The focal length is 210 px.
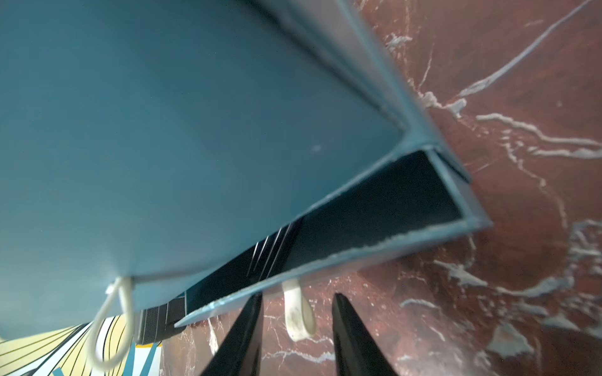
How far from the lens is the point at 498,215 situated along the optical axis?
93 millimetres

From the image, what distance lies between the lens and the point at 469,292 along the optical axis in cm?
9.6

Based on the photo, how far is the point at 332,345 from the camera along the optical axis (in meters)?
0.14

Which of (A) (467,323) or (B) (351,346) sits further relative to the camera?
(A) (467,323)

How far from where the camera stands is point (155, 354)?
1.514ft

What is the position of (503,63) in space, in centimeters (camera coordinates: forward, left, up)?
(9.6, -9.0, 5.2)

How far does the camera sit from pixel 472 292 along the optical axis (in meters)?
0.10

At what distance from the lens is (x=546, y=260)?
82mm

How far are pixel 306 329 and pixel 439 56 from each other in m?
0.14

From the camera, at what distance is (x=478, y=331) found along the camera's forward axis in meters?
0.09

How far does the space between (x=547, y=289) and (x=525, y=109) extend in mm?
66

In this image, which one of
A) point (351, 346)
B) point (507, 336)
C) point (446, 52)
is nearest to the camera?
point (351, 346)

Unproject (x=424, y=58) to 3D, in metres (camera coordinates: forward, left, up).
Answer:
(0.120, -0.069, 0.068)

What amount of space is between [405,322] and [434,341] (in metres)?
0.01

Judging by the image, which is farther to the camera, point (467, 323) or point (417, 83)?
point (417, 83)

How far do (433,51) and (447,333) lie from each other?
0.13 m

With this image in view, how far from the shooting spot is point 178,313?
30.3 cm

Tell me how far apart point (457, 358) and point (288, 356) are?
0.12m

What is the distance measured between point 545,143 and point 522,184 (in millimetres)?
16

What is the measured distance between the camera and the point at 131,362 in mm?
430

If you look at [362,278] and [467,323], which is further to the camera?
[362,278]

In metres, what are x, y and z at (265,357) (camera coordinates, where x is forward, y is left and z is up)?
(0.185, 0.031, -0.137)

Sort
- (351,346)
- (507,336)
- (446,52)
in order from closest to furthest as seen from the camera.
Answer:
(351,346) < (507,336) < (446,52)
